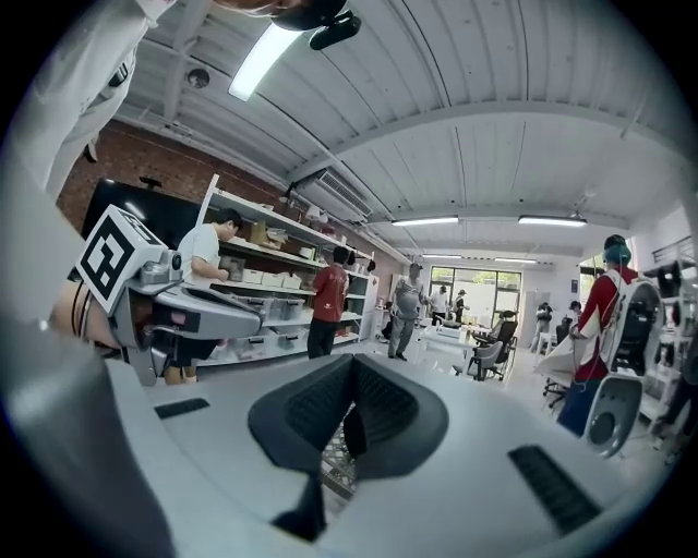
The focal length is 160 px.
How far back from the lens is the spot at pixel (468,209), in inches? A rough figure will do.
95in
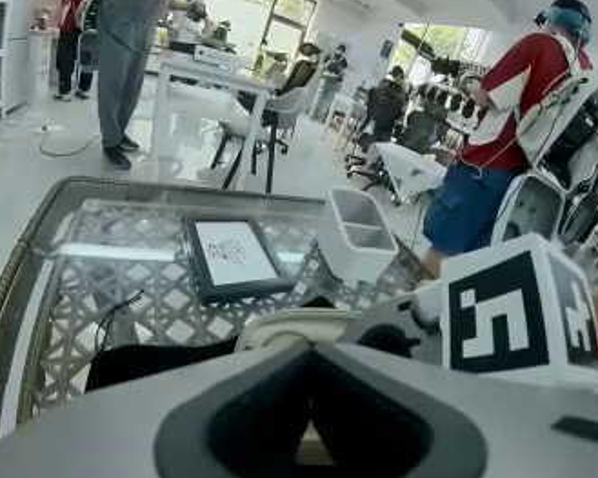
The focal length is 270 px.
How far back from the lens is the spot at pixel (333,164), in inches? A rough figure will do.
124in
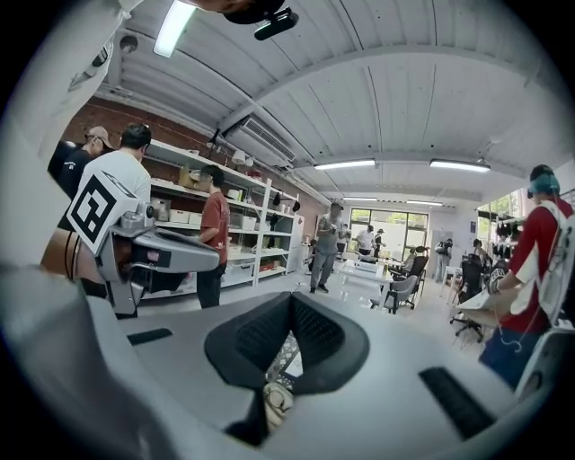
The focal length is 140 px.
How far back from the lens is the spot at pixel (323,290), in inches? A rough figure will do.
98in
